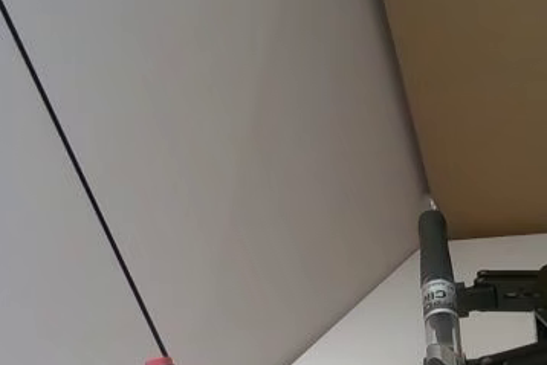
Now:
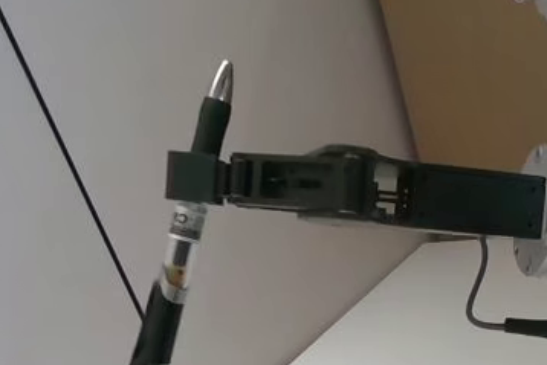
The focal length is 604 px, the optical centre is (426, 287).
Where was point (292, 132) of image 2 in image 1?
[295, 131]
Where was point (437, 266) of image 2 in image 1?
hidden
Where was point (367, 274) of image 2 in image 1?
[370, 273]
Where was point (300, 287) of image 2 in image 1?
[303, 287]
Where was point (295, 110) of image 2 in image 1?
[298, 110]
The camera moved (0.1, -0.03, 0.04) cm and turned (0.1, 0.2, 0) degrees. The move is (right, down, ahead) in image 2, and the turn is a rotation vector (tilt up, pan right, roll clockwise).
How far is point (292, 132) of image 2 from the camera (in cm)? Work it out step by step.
Match in image 1: (295, 131)
Lens distortion: small
Corrected for the turn = (295, 131) rotated by (-0.1, -0.2, 0) degrees = (293, 132)
Shift in x = 293 - 292 = 1 px, too small to triangulate
Estimated depth ≈ 62.4 cm
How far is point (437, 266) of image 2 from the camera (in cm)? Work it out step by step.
Match in image 1: hidden, so can't triangulate
Estimated depth ≈ 76.6 cm
